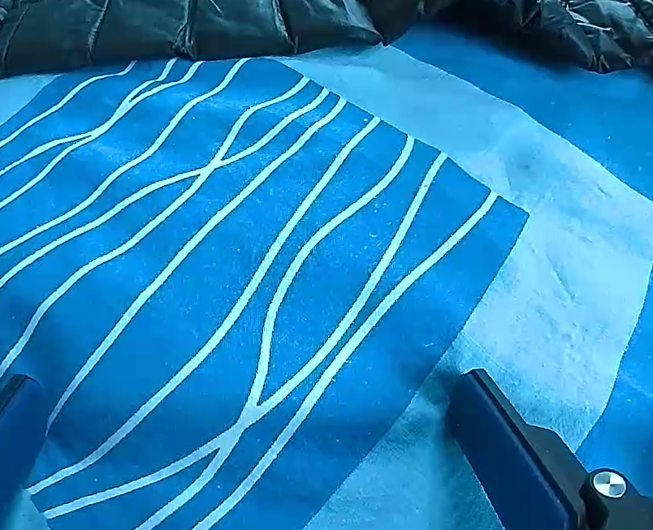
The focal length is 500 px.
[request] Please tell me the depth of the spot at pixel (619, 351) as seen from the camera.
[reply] 11.9 cm.
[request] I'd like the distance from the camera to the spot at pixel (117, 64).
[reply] 17.4 cm.
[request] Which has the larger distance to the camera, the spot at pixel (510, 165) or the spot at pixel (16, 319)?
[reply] The spot at pixel (510, 165).
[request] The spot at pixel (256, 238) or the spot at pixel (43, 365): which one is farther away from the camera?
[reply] The spot at pixel (256, 238).
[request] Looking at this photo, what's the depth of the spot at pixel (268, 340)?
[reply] 11.3 cm.
